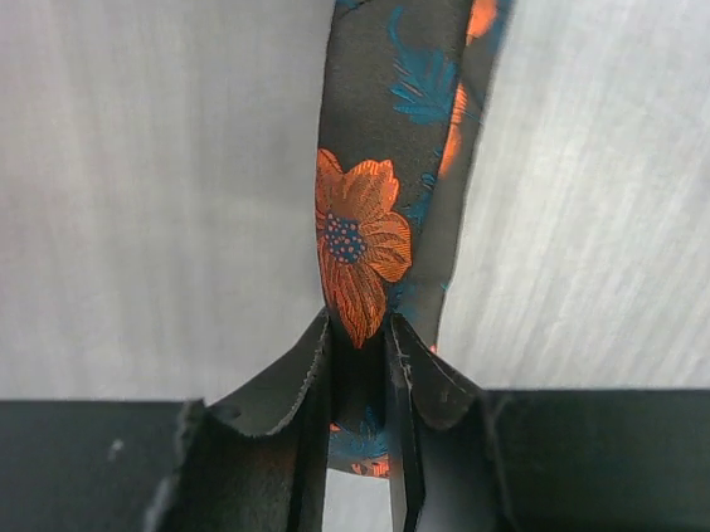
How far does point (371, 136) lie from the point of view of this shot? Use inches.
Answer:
The depth is 5 inches.
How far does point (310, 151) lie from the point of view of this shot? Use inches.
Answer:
The depth is 7 inches.
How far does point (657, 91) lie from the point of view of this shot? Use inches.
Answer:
The depth is 6 inches.
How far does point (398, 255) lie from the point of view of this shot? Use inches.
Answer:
The depth is 5 inches.
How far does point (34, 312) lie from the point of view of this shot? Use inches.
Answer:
The depth is 9 inches.
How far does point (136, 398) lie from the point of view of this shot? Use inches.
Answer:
The depth is 10 inches.
